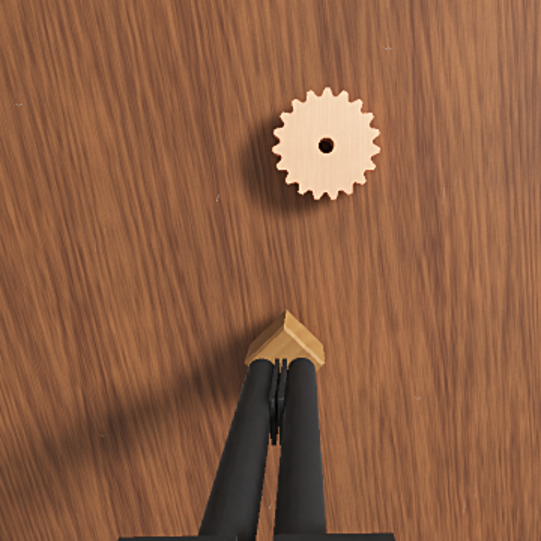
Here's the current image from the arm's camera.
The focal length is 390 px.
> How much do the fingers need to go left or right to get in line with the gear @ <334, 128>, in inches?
right: 0.8
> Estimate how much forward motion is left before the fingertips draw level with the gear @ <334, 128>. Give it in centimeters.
2.9
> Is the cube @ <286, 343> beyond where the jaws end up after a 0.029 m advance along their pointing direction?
No.
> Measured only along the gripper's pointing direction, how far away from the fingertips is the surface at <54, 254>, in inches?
1.5
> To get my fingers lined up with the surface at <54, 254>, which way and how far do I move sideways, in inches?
left: 4.1
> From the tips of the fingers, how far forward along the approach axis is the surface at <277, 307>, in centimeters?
3.8
